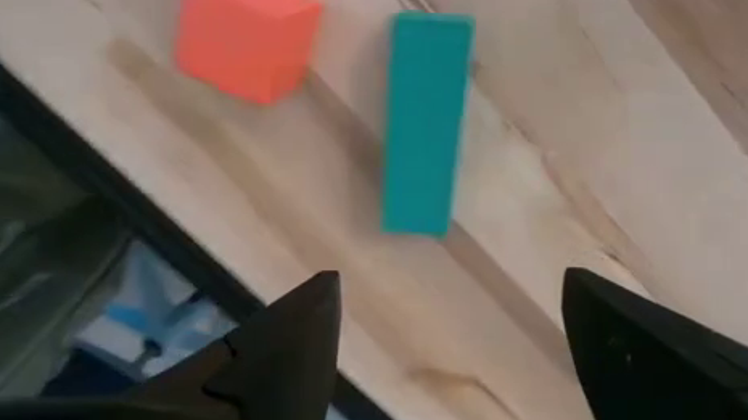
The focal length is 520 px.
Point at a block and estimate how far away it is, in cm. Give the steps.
Position in the image: (433, 37)
Edge pixels: (417, 234), (433, 14)
Apparent size = √((433 − 417)² + (234 − 14)²) = 221 px
Real size ≈ 7.2 cm
Depth = focal length × real size ÷ apparent size = 520 × 7.2 ÷ 221 = 16.9 cm
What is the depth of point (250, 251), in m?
0.22
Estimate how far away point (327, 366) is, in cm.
9.3
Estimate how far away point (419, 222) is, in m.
0.18
